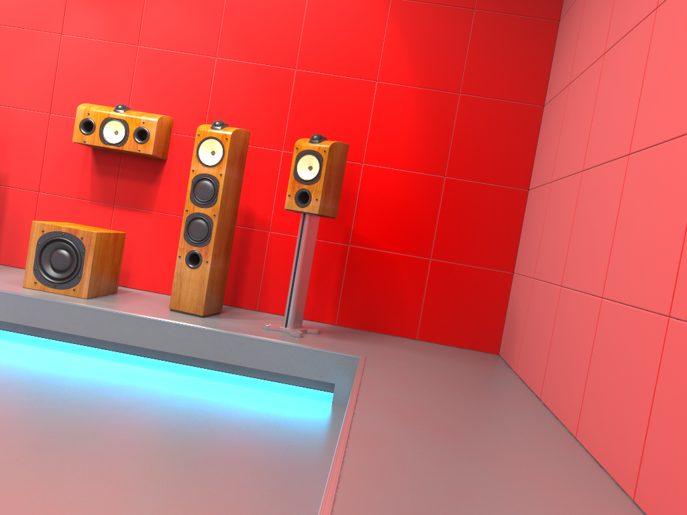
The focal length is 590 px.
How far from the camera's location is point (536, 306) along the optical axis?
2904mm

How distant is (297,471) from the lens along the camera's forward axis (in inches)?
79.4

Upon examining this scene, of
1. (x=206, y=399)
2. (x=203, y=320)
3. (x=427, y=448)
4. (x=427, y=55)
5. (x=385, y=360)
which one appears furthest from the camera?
(x=427, y=55)

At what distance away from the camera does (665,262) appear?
1632 millimetres

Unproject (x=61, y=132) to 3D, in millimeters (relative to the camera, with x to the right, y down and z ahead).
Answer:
(-1778, -788, 3749)

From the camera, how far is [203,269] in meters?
3.15

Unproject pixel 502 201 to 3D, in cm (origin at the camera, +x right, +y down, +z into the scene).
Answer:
(94, -33, 354)

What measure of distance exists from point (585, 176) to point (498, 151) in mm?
1097

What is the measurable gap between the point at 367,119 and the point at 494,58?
82 centimetres

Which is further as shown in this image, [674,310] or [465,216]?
[465,216]

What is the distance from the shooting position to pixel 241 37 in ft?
11.9

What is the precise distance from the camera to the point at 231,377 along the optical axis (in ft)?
9.92

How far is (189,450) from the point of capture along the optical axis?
204 centimetres

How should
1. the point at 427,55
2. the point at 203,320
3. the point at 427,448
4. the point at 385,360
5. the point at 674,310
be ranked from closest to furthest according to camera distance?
the point at 674,310
the point at 427,448
the point at 385,360
the point at 203,320
the point at 427,55

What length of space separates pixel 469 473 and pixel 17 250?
3336 mm

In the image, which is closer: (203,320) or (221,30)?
(203,320)

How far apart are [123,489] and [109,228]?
237cm

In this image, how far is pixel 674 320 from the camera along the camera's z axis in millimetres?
1527

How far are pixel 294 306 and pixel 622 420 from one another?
1791 millimetres

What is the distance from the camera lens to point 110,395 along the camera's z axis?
245 centimetres

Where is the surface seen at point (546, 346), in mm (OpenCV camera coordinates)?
(893, 391, 2619)

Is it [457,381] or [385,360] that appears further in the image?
[385,360]

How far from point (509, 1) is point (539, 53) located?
0.36 meters
